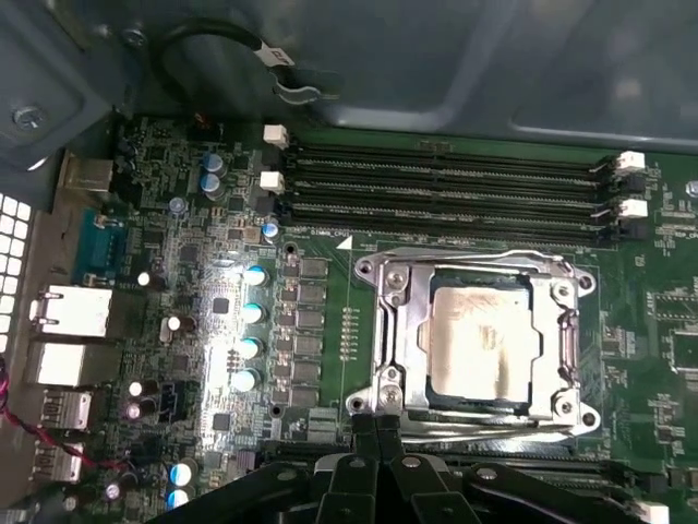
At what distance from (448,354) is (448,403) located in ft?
0.065

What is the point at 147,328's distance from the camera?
0.176 metres

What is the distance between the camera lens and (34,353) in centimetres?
14.6

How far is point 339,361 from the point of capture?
17.6cm

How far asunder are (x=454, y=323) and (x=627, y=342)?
76 mm

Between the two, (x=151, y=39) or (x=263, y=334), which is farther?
(x=263, y=334)

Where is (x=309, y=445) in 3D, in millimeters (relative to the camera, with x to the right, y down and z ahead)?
(-15, 70, 169)

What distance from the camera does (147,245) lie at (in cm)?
18.2

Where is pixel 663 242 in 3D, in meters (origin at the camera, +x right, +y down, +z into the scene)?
(0.139, -0.011, 0.188)

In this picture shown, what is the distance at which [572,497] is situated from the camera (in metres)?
0.094

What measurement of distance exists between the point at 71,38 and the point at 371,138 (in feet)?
0.373

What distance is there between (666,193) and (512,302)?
9.2 cm

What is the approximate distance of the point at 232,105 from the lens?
18.2cm

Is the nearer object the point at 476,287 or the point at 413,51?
the point at 413,51

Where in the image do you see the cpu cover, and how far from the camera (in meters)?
(395, 317), 0.175 meters

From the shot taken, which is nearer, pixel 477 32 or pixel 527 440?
pixel 477 32

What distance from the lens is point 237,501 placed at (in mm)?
93

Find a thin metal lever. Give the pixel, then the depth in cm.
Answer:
(469, 254), 18.3 cm

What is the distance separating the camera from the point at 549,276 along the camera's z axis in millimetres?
178
